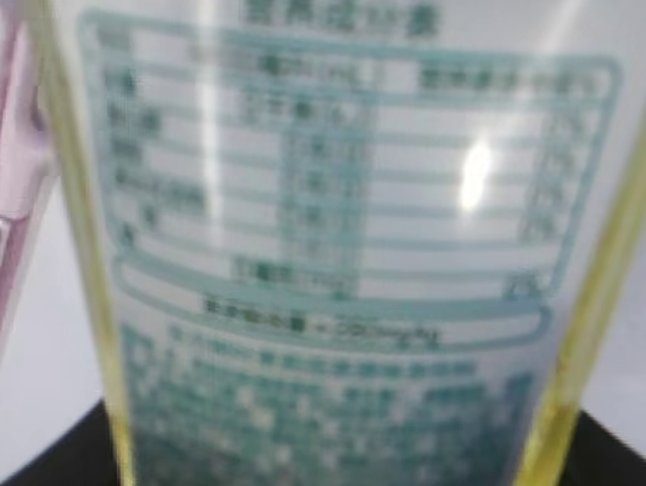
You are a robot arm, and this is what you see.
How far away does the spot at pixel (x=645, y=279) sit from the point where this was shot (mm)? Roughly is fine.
171 mm

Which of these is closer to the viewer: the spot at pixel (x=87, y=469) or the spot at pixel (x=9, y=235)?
the spot at pixel (x=87, y=469)

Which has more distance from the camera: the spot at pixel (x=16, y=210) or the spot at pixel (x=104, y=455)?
the spot at pixel (x=16, y=210)

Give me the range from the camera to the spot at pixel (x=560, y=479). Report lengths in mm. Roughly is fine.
79 mm

